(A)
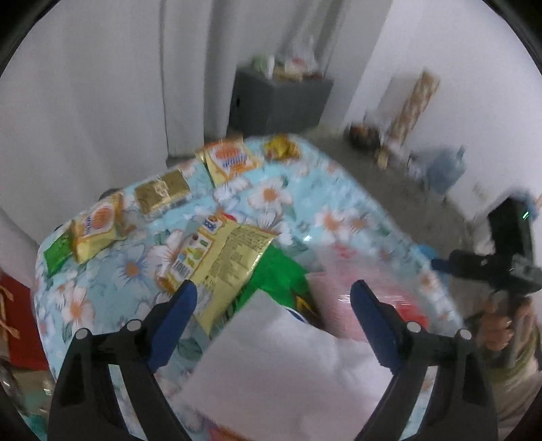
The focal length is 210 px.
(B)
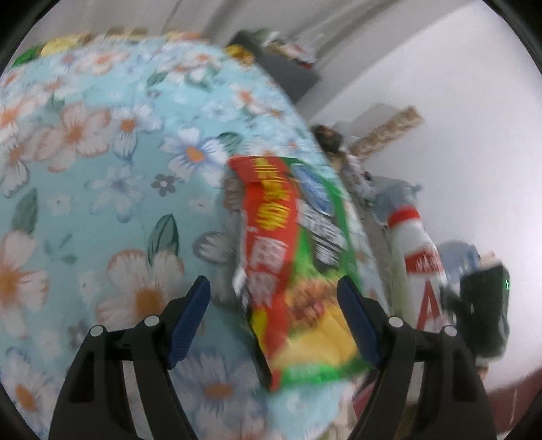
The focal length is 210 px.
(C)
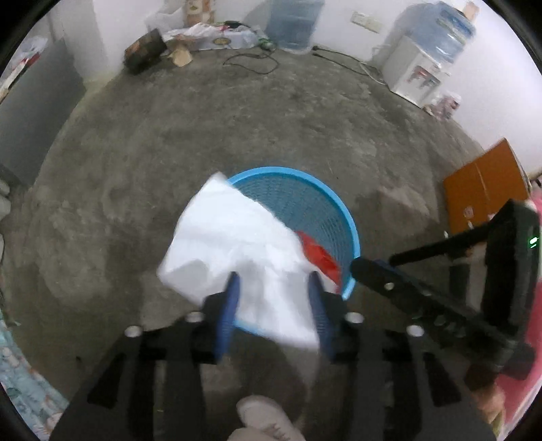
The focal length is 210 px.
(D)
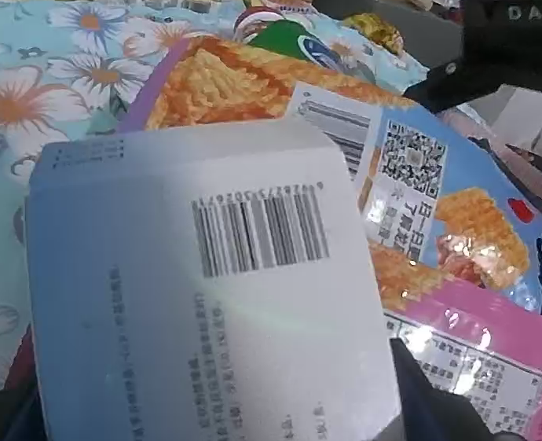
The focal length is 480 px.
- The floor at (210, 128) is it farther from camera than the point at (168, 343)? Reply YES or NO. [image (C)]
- YES.
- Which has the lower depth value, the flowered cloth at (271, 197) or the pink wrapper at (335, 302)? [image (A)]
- The pink wrapper.
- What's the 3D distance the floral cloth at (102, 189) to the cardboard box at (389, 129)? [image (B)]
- 70.5 inches.
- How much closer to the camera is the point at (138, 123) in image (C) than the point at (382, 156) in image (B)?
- 41.0 inches.
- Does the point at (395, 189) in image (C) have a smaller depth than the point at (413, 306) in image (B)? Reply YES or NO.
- NO.
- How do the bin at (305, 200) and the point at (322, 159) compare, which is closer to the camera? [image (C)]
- The bin at (305, 200).
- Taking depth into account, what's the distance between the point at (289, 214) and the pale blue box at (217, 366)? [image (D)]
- 1.3 inches.
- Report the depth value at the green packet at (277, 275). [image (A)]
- 7.5 inches.
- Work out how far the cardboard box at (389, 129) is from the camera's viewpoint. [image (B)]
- 52.4 inches.
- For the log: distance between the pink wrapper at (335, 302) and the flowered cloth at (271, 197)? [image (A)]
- 6.7 inches.
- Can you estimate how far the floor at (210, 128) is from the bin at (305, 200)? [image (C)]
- 16.4 inches.
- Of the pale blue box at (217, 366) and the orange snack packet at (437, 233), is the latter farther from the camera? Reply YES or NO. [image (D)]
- YES.
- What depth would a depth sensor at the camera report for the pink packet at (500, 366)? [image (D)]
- 5.5 inches.
